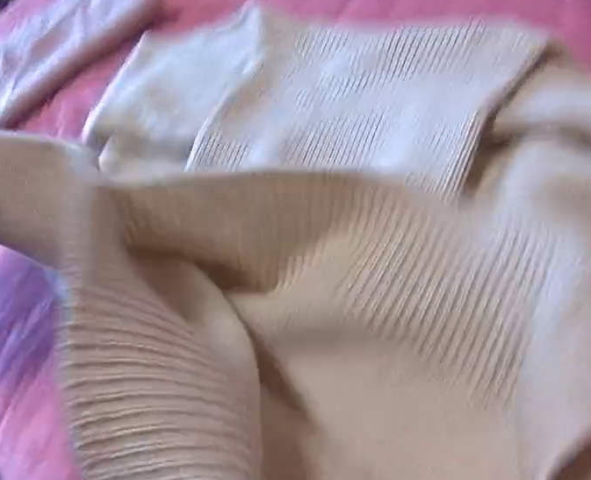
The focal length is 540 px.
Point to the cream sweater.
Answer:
(402, 243)

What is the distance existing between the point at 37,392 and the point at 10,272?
121mm

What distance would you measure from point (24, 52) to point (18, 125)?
125 mm

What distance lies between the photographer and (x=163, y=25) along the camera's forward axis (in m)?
0.537

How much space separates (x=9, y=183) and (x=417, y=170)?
0.206 m

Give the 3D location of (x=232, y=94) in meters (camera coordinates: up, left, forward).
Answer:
(0.109, 0.041, 0.389)

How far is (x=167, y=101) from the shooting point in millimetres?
403

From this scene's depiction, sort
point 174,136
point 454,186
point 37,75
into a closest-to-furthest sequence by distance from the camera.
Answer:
point 454,186 < point 174,136 < point 37,75

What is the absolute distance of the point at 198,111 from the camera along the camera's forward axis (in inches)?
15.15

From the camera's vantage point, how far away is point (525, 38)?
1.030ft

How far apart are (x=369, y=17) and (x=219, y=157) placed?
204 millimetres

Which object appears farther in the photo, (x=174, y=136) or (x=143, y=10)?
(x=143, y=10)

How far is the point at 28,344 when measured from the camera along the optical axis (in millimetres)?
315

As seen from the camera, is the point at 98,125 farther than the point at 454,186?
Yes

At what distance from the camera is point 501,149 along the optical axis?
280 mm

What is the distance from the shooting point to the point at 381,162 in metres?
0.298

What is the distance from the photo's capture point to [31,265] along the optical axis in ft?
1.192

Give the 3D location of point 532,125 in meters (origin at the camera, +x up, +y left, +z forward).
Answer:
(0.067, -0.133, 0.270)
